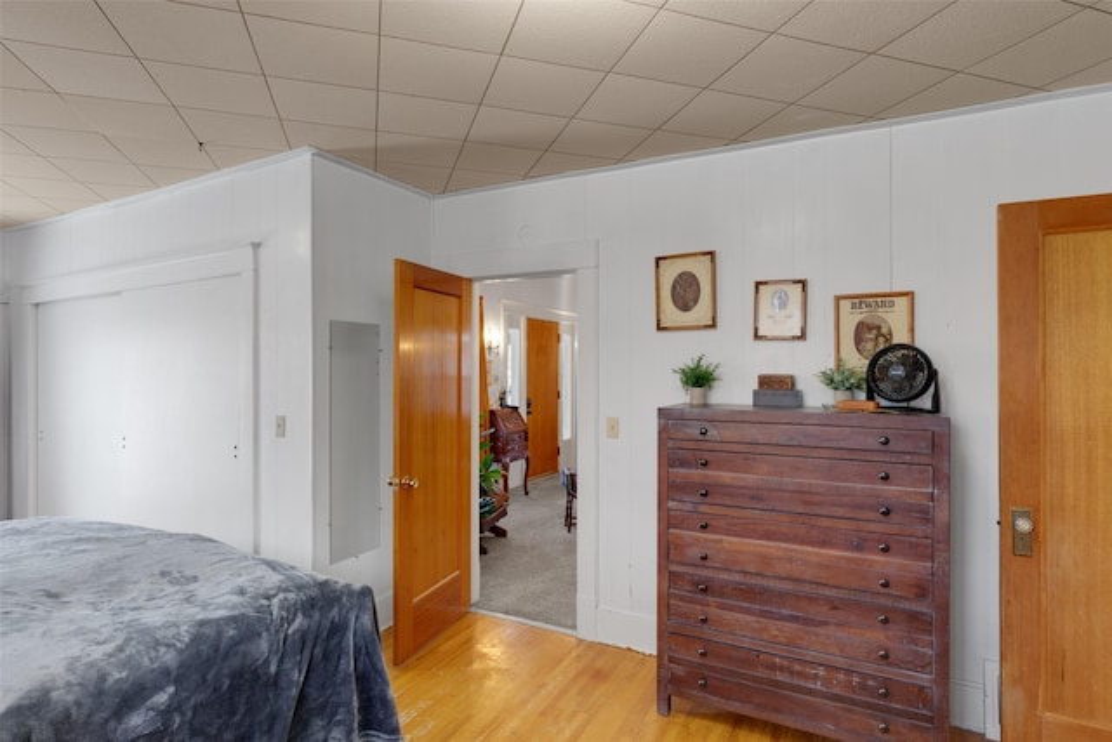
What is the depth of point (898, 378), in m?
2.359
